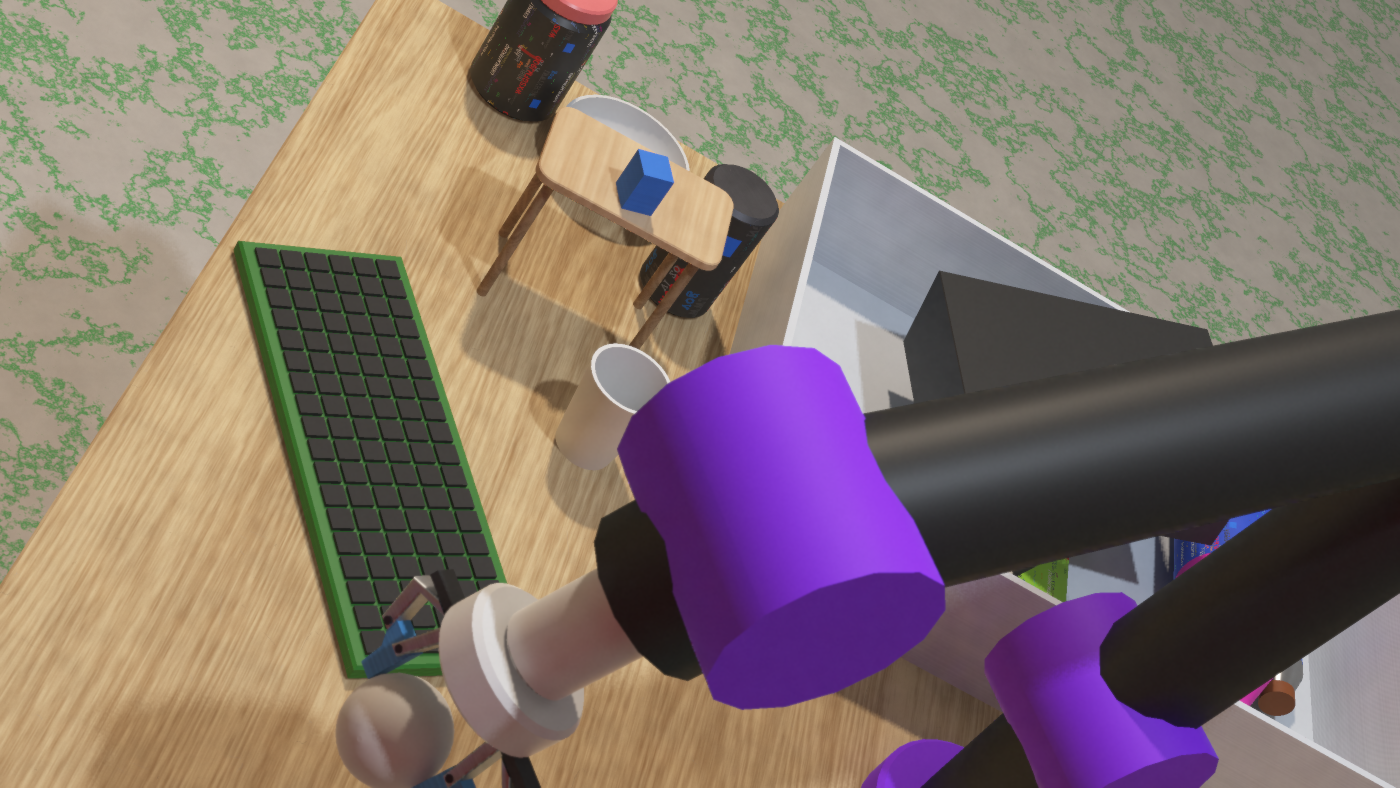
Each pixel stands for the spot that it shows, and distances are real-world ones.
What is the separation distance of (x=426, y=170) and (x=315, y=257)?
0.595 ft

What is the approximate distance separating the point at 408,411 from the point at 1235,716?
65.2 centimetres

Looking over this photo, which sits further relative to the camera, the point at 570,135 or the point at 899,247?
the point at 899,247

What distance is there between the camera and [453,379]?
1.491m

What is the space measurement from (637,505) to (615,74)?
8.000ft

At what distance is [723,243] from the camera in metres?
1.530

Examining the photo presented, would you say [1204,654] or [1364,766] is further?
[1364,766]

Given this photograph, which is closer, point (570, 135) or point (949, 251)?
point (570, 135)

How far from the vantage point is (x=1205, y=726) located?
60.11 inches

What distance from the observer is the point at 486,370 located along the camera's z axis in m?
1.514

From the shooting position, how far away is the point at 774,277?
1.662 meters

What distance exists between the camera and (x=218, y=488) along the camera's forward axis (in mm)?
1319

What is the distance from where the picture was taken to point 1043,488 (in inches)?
35.47

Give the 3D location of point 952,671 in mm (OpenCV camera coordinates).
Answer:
(192, 211, 1540)

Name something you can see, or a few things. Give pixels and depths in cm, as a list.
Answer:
- block [644, 182]: 147.7 cm
- keyboard [366, 437]: 138.8 cm

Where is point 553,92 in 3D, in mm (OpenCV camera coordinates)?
(-123, -254, 1707)

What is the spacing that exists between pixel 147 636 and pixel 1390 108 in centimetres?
412.9

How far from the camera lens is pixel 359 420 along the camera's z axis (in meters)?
1.395
